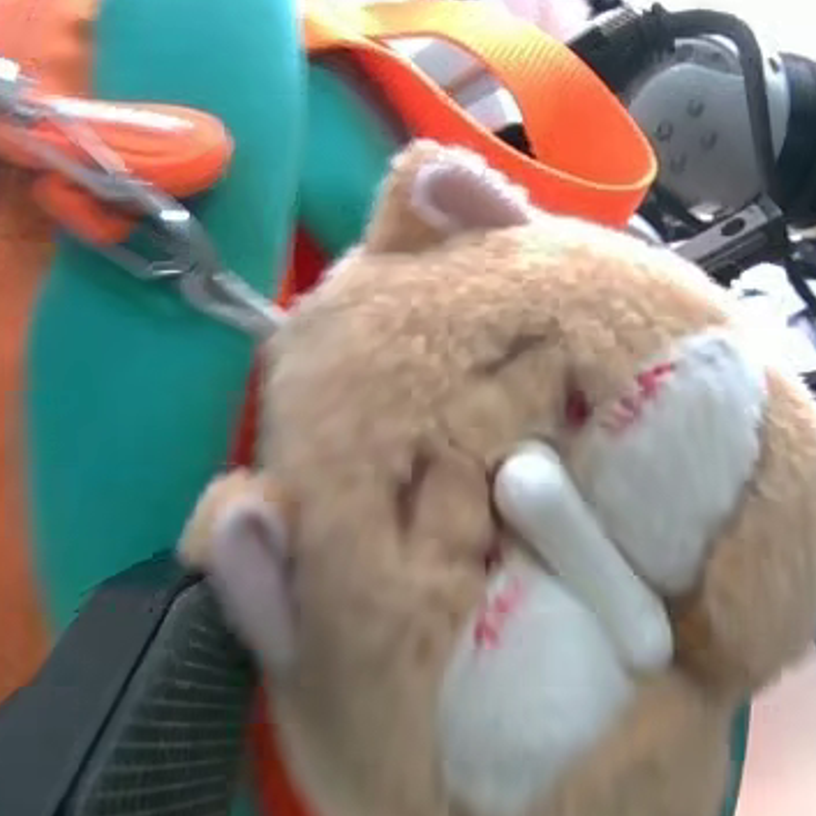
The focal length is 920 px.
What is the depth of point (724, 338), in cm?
9.1
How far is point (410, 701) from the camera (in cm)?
8.4
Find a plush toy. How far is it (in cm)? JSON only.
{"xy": [525, 542], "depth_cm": 8.6}
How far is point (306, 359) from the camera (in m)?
0.092
